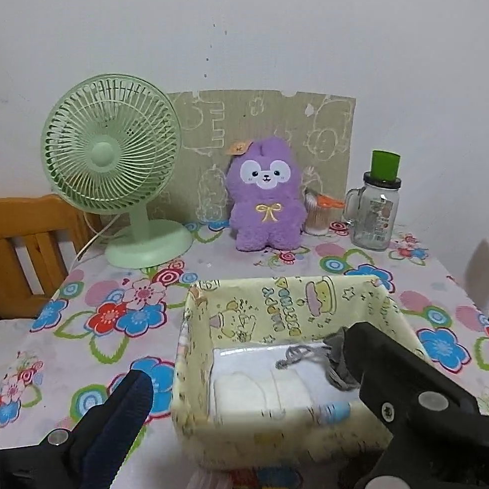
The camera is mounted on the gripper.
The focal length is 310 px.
(1) A person stands in front of the camera, facing it. Which of their hands, left or right, is nearer to the green fan?
Solution: right
(2) Does the purple plush toy sit sideways between the green fan and the image's right edge?
Solution: yes
(3) Assuming the green fan and the purple plush toy were identical in real size, which would cover fewer pixels, the purple plush toy or the green fan?
Solution: the purple plush toy
(4) Would the green fan lead if the purple plush toy and the green fan got reeled in toward the camera together?
Solution: yes
